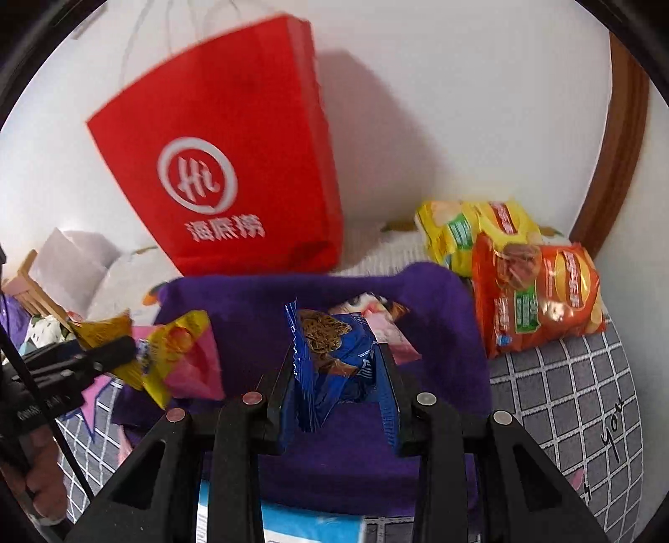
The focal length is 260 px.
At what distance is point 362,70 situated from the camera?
212mm

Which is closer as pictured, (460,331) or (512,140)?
(460,331)

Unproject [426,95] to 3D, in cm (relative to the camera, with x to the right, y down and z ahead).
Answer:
(10.1, -22.0, 22.9)

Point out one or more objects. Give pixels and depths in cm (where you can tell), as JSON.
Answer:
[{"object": "purple bin", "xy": [435, 287], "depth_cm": 23.1}, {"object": "yellow chip bag", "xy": [468, 233], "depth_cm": 24.9}, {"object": "blue cookie packet", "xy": [330, 346], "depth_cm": 11.2}, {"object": "orange chip bag", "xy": [539, 292], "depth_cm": 19.0}, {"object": "grey checked cloth", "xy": [564, 396]}]

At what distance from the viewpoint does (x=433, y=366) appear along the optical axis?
0.677ft

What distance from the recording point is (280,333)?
25.4cm

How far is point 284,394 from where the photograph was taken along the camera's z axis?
77mm

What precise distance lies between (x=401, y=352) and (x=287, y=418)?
5.16 inches

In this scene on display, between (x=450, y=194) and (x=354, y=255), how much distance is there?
0.553ft

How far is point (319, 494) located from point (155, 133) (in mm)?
330

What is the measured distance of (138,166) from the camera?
173mm

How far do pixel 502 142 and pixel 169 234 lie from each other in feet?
1.451

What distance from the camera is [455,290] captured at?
22.0 centimetres

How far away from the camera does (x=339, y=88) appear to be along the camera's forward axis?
9.08 inches

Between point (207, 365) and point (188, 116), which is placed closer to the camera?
point (188, 116)

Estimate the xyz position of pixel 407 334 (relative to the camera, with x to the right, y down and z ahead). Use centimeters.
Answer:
(6.3, 4.7, 23.0)

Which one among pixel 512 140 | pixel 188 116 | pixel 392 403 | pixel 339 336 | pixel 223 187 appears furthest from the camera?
pixel 512 140

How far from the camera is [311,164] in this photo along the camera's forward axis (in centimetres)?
19.0
